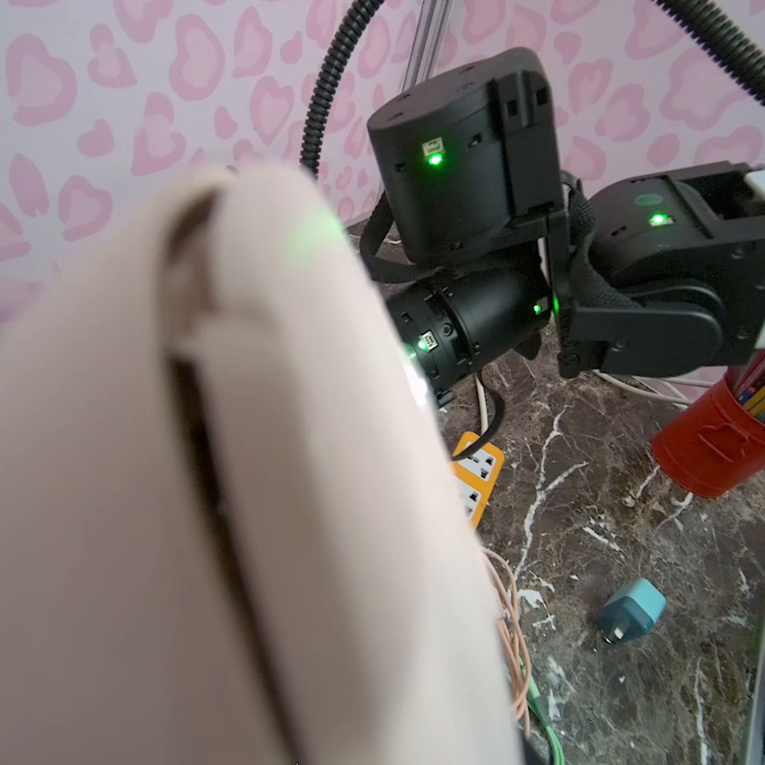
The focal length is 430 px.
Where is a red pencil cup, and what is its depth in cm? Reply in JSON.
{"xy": [714, 447], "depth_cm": 47.9}
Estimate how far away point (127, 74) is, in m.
0.422
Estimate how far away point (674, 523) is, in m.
0.488
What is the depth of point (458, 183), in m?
0.163
